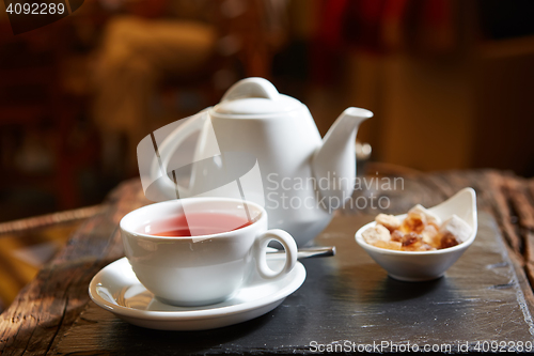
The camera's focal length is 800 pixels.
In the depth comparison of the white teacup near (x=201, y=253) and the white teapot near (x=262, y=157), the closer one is the white teacup.
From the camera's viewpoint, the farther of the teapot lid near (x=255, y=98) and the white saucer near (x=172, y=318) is the teapot lid.
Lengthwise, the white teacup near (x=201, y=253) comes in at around 4.7 in.
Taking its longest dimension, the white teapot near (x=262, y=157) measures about 7.2 in.
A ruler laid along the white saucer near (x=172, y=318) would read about 5.7 in.
